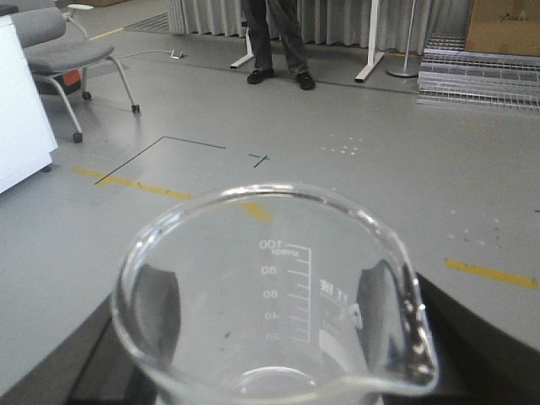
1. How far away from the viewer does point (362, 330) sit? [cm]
Approximately 12.1 cm.
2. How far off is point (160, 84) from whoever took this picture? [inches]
Approximately 125.9 in.
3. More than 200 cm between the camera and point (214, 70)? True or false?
True.
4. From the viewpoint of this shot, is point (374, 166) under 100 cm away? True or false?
False.
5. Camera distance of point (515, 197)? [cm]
Approximately 181.4 cm.
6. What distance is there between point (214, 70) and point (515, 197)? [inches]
Approximately 95.3 in.
